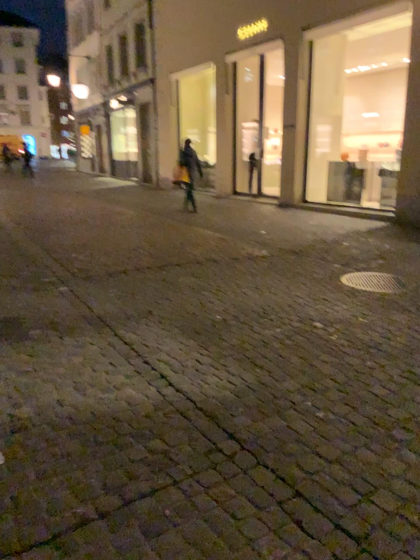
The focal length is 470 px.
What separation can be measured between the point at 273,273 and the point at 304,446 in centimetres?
294

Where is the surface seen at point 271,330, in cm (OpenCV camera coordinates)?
(45, 41, 336)

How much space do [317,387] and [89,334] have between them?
5.38 ft

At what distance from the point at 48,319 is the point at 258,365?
174cm

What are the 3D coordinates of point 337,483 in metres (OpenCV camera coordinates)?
(0.50, 0.82, 1.84)

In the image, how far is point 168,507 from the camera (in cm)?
170

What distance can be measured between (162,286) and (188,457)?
8.30 feet

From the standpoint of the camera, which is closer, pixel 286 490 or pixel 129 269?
pixel 286 490

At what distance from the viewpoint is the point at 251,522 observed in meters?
1.64

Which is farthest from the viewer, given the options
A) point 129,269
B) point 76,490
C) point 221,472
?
point 129,269

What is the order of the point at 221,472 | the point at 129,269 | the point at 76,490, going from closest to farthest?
the point at 76,490 < the point at 221,472 < the point at 129,269

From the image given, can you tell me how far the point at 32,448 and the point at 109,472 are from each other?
15.5 inches

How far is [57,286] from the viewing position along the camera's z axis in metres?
4.40

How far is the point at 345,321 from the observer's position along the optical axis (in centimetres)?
351

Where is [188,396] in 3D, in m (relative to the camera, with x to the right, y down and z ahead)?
(-0.11, 0.66, 2.51)

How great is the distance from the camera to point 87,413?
2.31 metres

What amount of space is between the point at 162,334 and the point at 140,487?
1566mm

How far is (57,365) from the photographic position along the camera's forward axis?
2846mm

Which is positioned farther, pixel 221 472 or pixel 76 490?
pixel 221 472

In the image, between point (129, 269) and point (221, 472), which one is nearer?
point (221, 472)

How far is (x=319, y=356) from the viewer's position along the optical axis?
2928 millimetres

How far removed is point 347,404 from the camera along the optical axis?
93.5 inches

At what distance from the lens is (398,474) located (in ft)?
6.15
